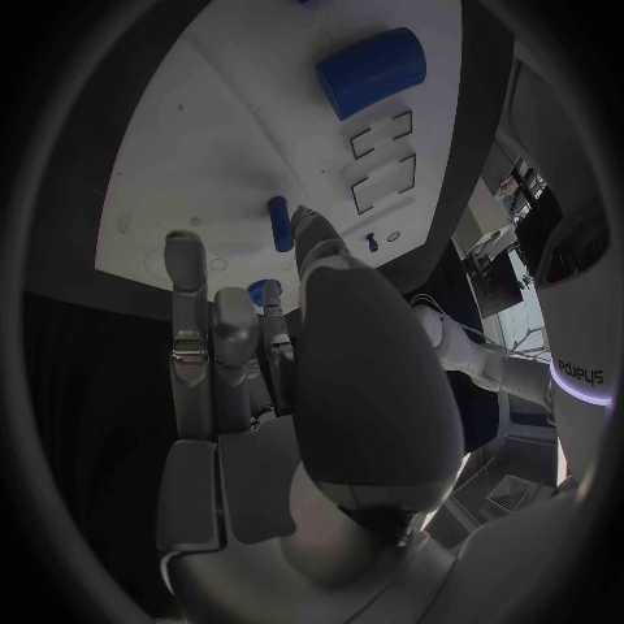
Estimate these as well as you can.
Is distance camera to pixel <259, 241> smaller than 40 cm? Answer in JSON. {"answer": true}
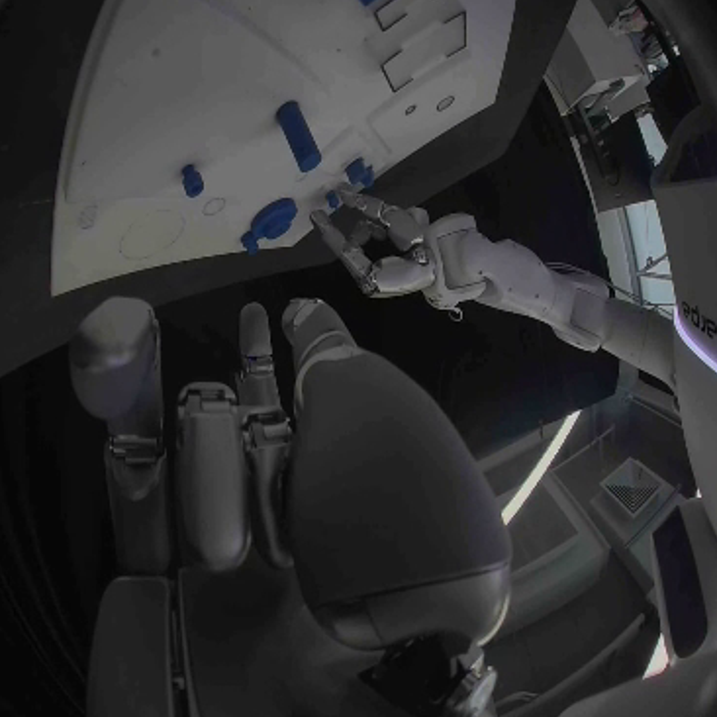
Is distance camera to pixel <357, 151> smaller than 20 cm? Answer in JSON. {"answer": false}
